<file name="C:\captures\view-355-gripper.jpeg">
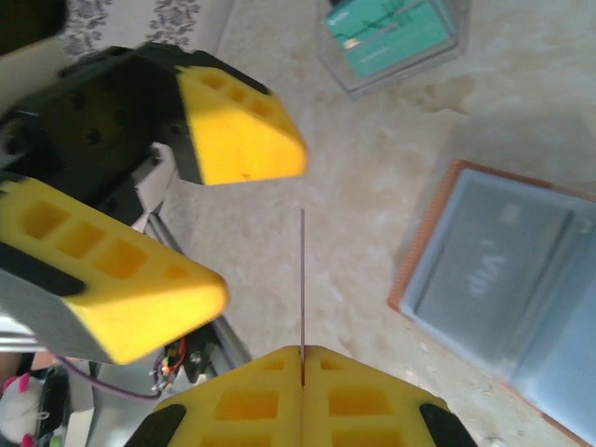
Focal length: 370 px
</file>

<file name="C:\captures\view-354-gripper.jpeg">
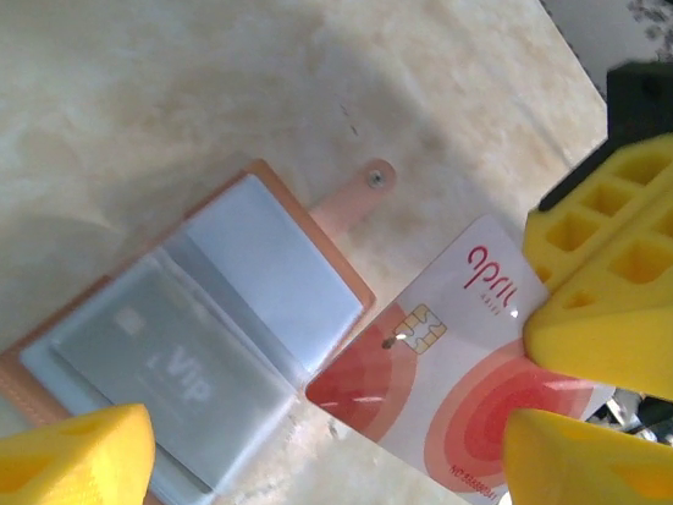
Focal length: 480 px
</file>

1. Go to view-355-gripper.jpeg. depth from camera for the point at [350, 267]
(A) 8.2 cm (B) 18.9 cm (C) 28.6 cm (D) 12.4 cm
(C) 28.6 cm
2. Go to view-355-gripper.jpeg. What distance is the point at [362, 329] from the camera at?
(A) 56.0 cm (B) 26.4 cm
(B) 26.4 cm
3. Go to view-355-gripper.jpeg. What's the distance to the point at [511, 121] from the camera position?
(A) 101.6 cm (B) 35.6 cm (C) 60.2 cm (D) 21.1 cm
(D) 21.1 cm
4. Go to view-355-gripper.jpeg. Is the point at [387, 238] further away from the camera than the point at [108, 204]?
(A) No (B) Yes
(B) Yes
